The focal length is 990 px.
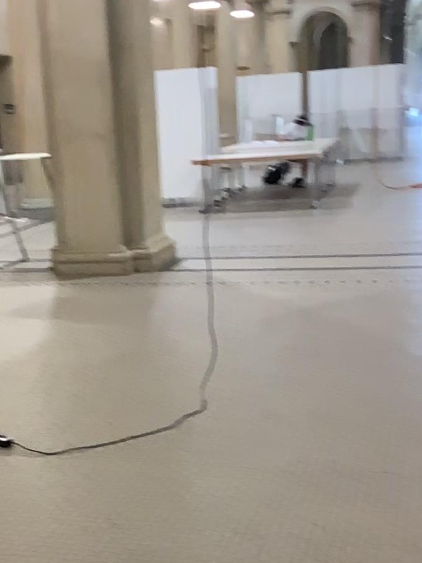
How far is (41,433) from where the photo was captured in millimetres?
4680

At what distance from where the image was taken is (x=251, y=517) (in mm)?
3675

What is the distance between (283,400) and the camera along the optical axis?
16.3ft

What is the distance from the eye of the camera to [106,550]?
3.44m

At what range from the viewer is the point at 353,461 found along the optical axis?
418cm
